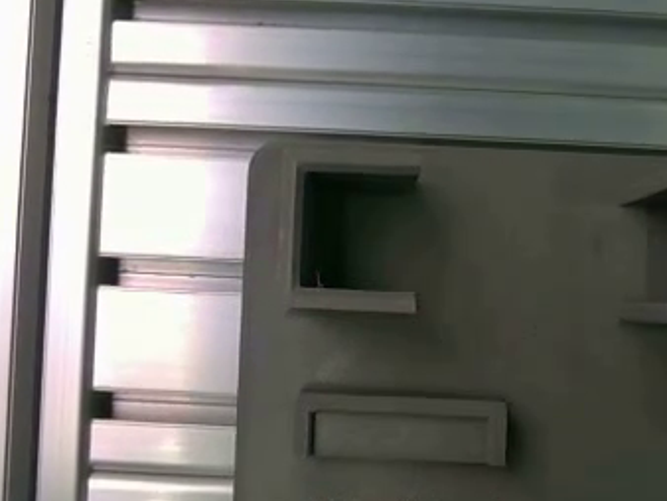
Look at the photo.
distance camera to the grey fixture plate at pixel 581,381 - 0.221 m
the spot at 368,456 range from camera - 0.214 m
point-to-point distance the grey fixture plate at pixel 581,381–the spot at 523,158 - 0.067 m
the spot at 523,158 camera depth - 0.226 m
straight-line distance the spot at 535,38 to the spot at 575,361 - 0.098 m
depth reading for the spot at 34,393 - 0.238 m
